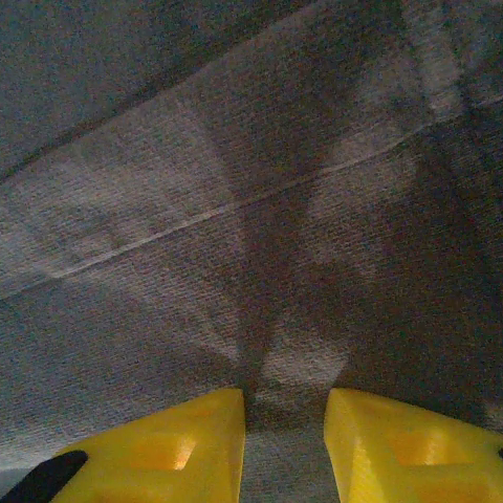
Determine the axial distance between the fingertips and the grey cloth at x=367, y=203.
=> approximately 0.7 centimetres
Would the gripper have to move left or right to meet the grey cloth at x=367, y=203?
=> right
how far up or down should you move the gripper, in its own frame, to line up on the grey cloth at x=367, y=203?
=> up by 4.6 centimetres
